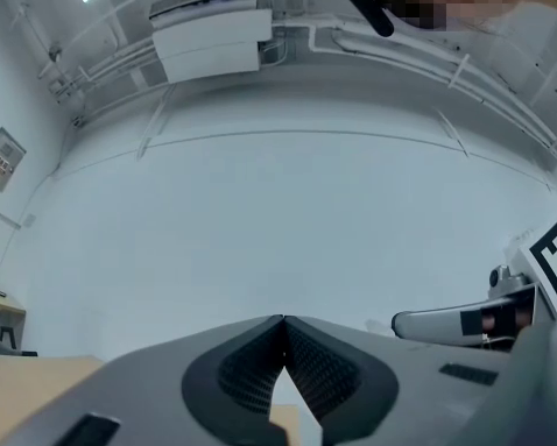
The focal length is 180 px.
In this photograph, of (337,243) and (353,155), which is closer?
(337,243)

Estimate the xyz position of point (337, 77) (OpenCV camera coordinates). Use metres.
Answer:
(0.648, -1.661, 1.627)

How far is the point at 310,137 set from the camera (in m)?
1.096

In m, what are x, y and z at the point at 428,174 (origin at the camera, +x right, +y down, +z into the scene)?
(0.987, -0.336, 0.937)

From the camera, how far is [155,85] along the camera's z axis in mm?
1458

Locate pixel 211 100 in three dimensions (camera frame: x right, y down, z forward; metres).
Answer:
(-0.665, -1.214, 1.507)

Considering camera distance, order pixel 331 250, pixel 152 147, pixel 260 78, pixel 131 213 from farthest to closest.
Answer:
pixel 260 78 → pixel 152 147 → pixel 131 213 → pixel 331 250

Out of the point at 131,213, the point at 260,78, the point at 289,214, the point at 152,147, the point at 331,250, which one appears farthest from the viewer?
the point at 260,78

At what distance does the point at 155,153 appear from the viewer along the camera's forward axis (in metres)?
1.146

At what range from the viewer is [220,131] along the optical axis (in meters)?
1.178

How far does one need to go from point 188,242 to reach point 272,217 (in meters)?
0.426

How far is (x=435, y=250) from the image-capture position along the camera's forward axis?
27.88 inches

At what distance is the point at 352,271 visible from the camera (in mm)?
698

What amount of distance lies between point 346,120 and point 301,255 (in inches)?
45.38

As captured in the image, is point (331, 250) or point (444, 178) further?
point (444, 178)

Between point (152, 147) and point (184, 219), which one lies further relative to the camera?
point (152, 147)

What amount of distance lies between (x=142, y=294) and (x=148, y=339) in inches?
8.45

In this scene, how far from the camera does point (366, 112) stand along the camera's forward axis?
50.84 inches

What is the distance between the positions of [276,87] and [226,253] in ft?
5.541

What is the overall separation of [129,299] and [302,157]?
1207mm

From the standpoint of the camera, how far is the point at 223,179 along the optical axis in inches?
38.03

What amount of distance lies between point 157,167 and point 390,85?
2556 millimetres

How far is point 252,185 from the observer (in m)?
0.933
